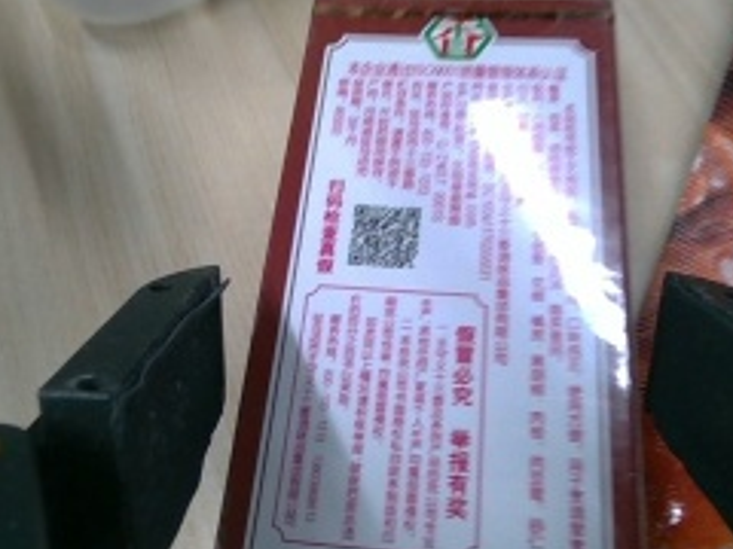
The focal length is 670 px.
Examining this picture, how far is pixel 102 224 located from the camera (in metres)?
0.143

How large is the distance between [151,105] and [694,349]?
0.126m

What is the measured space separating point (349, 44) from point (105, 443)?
3.61 inches

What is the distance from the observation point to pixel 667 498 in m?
0.110

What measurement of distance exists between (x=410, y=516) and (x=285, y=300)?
0.125 feet

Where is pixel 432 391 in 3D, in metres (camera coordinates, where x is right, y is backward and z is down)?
(0.010, -0.099, 0.018)

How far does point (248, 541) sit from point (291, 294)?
0.123 ft

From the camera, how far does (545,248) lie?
107 mm

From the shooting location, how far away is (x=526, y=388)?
0.098 meters

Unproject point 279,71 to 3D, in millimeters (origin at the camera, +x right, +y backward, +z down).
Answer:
(-20, -156, -48)

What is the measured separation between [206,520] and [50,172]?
85 millimetres

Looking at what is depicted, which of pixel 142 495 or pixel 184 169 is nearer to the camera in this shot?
pixel 142 495

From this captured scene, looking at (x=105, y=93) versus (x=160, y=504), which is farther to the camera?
(x=105, y=93)

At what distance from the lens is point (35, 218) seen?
0.475 ft

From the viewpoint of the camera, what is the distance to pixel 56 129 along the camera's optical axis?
15.4 centimetres

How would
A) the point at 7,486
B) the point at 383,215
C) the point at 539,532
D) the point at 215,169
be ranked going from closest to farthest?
1. the point at 7,486
2. the point at 539,532
3. the point at 383,215
4. the point at 215,169

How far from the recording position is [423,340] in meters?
0.103

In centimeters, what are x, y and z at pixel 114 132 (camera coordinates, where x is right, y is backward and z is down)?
(-5.8, -15.2, -3.3)

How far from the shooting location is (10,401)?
12.9 centimetres

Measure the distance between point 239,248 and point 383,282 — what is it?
1.68 inches

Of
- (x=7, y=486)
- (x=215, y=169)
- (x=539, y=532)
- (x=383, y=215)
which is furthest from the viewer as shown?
(x=215, y=169)

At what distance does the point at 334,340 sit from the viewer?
104mm

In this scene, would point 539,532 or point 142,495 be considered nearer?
point 142,495
